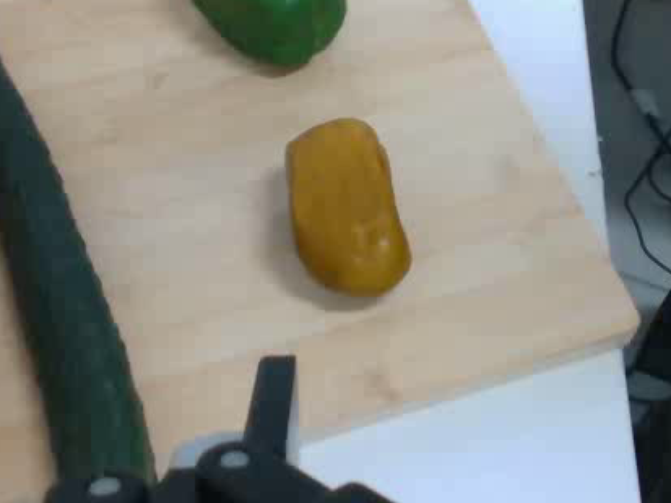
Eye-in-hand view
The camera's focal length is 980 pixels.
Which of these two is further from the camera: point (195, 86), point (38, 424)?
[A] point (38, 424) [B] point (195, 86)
B
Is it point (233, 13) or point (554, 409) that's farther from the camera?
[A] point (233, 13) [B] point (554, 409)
A
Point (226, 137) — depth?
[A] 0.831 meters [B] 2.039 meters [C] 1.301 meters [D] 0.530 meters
D
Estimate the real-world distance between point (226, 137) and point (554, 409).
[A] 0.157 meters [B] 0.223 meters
B
